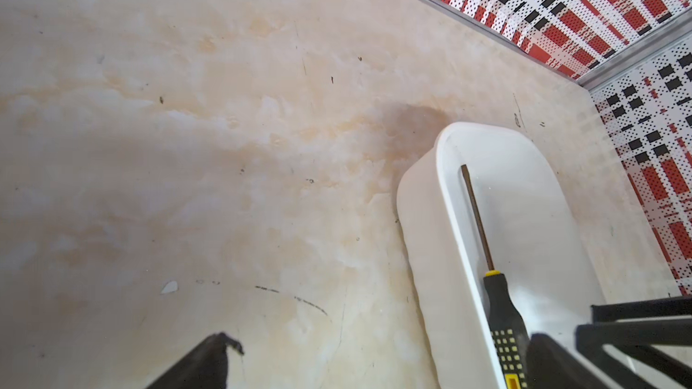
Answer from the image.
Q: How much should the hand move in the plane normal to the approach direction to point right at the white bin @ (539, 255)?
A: 6.6 inches to the right; 4.6 inches down
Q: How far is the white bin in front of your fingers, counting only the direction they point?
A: 7.0 inches
